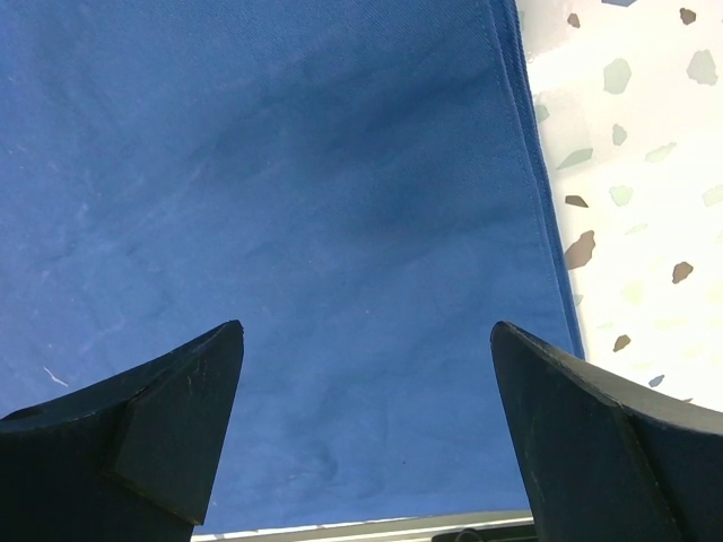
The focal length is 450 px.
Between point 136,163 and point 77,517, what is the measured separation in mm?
149

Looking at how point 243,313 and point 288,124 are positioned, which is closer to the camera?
point 288,124

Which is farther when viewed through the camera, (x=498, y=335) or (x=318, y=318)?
(x=318, y=318)

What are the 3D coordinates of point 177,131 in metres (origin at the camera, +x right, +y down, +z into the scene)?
(-0.074, -0.057, 0.170)

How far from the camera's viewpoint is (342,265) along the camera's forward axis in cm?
20.3

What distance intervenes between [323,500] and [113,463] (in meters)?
0.317

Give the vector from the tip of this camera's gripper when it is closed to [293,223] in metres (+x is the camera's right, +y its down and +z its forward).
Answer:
(-0.032, -0.042, 0.042)

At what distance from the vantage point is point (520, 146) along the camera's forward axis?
165mm

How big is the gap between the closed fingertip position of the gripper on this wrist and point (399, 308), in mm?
68

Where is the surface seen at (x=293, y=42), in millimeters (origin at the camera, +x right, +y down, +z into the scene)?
(-26, -79, 148)

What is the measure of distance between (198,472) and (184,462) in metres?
0.011

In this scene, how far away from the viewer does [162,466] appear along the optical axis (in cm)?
9.2

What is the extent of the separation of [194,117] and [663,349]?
9.86 inches

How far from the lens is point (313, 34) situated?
14.7 cm

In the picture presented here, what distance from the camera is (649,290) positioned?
0.209 metres

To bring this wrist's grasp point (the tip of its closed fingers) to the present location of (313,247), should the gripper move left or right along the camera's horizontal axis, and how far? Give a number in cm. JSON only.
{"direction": "left", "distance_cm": 2.4}

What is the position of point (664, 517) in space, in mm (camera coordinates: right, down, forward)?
(44, 36, 65)

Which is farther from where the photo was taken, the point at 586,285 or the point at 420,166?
the point at 586,285

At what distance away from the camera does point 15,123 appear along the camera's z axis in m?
0.173

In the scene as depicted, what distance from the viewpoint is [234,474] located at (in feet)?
1.117

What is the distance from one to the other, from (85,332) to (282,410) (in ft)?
0.393

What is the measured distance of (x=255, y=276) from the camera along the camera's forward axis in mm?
210

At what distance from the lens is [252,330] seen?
9.03 inches

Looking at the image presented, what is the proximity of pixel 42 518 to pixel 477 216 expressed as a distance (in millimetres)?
163

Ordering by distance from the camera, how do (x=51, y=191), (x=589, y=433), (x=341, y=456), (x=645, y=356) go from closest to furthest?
1. (x=589, y=433)
2. (x=51, y=191)
3. (x=645, y=356)
4. (x=341, y=456)

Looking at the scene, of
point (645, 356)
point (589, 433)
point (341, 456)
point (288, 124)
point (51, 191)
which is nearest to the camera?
point (589, 433)

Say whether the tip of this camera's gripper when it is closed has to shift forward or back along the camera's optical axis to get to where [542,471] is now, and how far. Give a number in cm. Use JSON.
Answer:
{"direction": "back", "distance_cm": 4.4}
